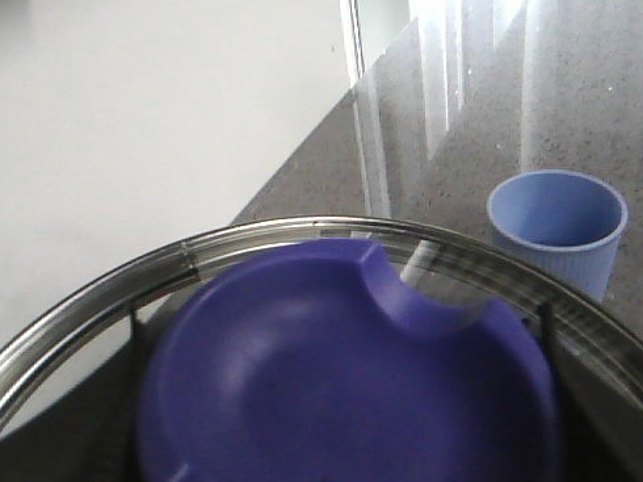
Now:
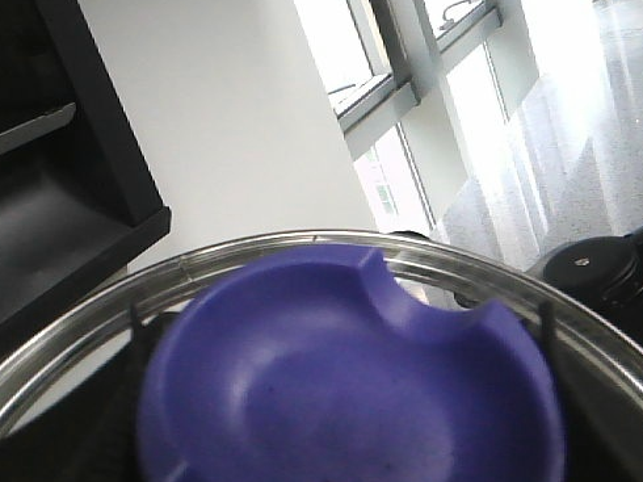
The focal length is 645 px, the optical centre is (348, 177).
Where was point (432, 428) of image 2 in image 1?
moved
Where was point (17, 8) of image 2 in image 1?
out of view
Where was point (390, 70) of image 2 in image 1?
out of view
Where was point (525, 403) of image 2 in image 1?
on the gripper
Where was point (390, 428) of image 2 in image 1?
moved
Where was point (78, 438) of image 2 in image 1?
on the gripper
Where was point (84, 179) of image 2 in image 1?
out of view
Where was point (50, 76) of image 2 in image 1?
out of view
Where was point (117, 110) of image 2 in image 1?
out of view
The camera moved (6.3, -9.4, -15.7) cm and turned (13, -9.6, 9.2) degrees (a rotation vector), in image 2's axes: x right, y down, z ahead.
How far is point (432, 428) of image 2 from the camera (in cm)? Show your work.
Same point in image 1: it moved, so can't triangulate
Depth by eye ≈ 9.9 cm
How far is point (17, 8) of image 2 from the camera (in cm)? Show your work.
Same point in image 1: out of view, so can't triangulate
Depth by eye ≈ 45.0 cm
